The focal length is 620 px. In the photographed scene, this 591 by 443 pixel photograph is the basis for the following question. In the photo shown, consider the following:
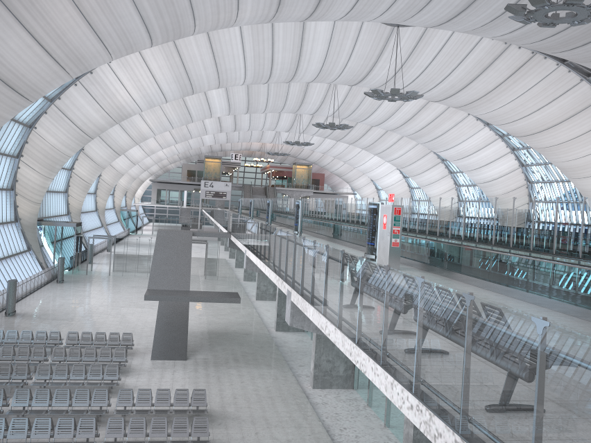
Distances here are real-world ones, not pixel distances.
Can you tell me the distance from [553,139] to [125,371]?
135 feet

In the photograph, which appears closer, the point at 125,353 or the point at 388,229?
the point at 388,229

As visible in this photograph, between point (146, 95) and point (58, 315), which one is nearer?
point (58, 315)

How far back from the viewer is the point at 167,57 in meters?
41.3

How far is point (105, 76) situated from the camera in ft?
134

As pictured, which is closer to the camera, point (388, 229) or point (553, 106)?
point (388, 229)

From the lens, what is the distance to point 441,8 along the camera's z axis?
30.5m

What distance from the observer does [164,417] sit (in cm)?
1623

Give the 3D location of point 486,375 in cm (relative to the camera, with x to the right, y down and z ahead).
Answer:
(132, 106, 423)

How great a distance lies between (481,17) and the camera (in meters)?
31.4

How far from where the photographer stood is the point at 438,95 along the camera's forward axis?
50215 mm

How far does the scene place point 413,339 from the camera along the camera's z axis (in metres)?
5.61

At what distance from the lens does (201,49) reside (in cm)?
4159

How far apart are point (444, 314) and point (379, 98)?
38.1m

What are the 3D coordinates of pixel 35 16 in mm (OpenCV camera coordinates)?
(-10064, -7913, 23860)

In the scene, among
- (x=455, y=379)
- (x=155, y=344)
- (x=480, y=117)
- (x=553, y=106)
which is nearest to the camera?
(x=455, y=379)

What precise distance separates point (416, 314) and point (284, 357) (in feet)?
73.1

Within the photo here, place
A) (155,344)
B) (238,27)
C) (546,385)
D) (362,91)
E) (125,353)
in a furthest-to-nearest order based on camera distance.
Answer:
(362,91) > (238,27) > (155,344) > (125,353) > (546,385)

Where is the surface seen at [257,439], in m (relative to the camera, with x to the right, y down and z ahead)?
(-1.05, 6.10, 17.37)

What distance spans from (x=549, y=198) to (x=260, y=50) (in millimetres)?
31932

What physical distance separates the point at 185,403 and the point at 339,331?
1156 centimetres

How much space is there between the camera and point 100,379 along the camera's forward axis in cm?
2065

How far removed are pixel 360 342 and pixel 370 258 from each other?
11704 millimetres
